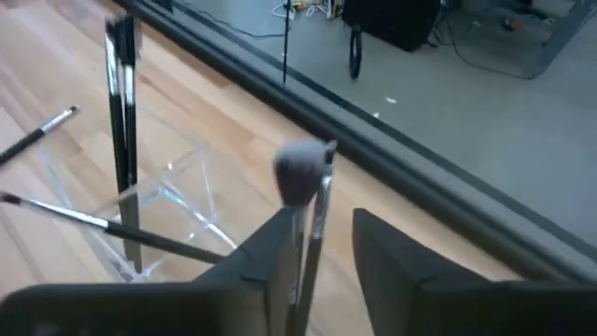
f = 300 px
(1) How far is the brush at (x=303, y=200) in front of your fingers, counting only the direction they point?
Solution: 0.8 cm
